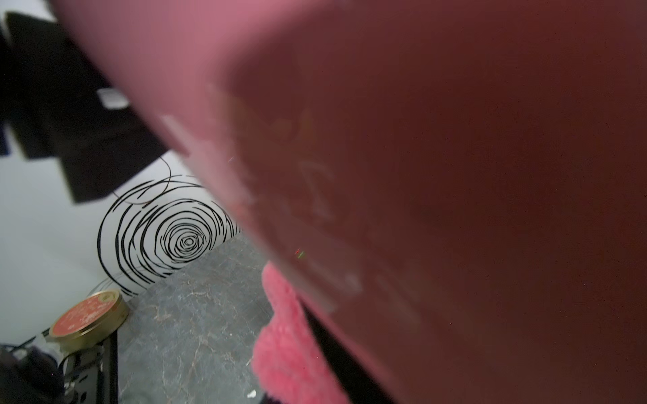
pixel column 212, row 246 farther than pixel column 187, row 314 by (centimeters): 23.7
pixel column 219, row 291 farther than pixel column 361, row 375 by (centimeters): 38.1
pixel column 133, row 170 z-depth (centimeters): 7.2
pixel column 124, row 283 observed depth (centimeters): 52.6
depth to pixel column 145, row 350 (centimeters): 36.5
